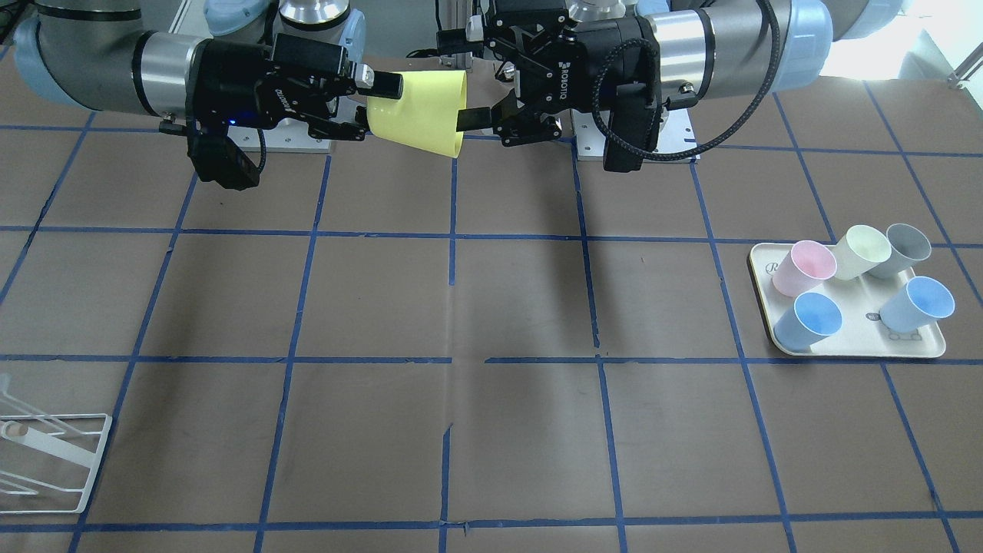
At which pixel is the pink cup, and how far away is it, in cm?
(806, 263), 92.3 cm
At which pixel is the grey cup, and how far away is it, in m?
(908, 247), 0.933 m
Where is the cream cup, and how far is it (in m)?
(862, 247), 0.938 m
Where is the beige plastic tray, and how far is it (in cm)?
(860, 331), 90.5 cm
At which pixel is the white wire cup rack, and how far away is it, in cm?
(49, 462), 74.4 cm
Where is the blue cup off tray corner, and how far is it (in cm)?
(812, 316), 87.7 cm
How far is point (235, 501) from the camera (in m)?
0.74
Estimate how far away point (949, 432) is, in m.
0.83
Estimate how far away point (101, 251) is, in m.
0.92
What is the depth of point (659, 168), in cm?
108.0
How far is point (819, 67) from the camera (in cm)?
44.9
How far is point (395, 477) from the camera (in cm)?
76.3
